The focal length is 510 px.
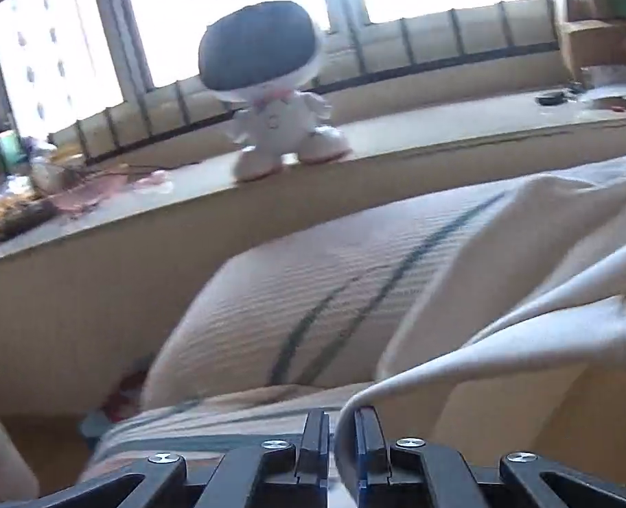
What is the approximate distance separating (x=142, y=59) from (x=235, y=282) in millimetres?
1053

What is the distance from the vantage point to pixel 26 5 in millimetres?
1348

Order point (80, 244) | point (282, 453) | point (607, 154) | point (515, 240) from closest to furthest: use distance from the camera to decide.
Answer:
point (282, 453) → point (515, 240) → point (607, 154) → point (80, 244)

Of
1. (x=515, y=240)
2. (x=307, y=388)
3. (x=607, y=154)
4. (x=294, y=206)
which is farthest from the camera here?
(x=294, y=206)

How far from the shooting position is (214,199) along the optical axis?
82.7 cm

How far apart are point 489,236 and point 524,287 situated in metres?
0.041

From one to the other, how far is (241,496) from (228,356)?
452 millimetres

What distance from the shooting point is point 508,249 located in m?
0.302

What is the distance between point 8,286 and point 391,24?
3.580 feet

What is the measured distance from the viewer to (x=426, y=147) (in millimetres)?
733

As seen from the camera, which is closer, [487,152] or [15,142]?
[487,152]

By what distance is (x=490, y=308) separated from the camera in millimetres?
302

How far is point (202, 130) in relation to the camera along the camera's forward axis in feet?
4.364

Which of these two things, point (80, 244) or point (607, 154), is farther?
point (80, 244)

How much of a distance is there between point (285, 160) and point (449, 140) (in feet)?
0.926

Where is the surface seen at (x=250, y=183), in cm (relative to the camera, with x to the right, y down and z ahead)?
(-9.9, -11.3, 81.0)

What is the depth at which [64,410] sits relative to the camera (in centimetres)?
112.2

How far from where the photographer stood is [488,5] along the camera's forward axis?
1.096m

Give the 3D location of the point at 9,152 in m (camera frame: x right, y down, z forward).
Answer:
(-1.064, -0.375, 1.549)

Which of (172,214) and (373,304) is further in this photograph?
(172,214)

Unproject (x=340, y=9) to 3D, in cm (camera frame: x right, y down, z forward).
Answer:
(6.5, -64.0, 122.9)

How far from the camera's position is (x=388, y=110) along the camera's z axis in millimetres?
1219

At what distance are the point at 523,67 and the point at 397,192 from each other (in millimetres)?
636
